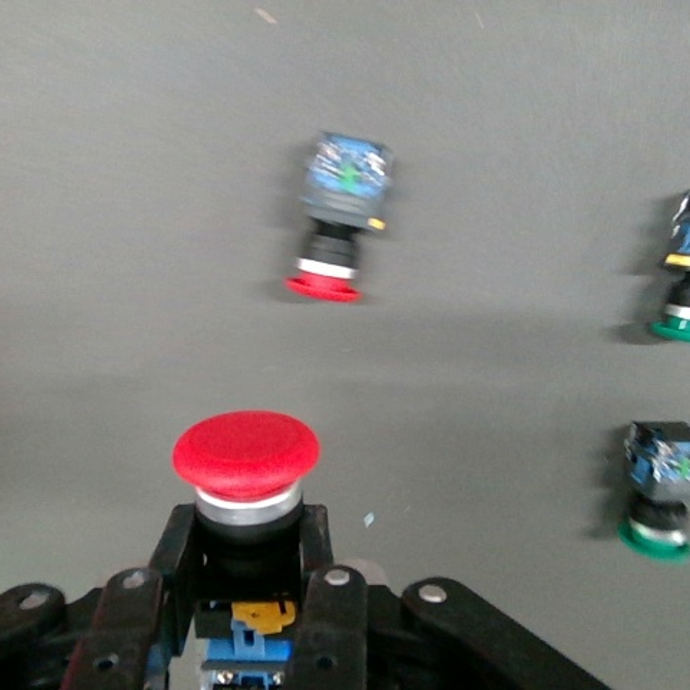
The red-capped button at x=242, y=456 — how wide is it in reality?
1.4 inches
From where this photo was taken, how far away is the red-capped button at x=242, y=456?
5.4 inches
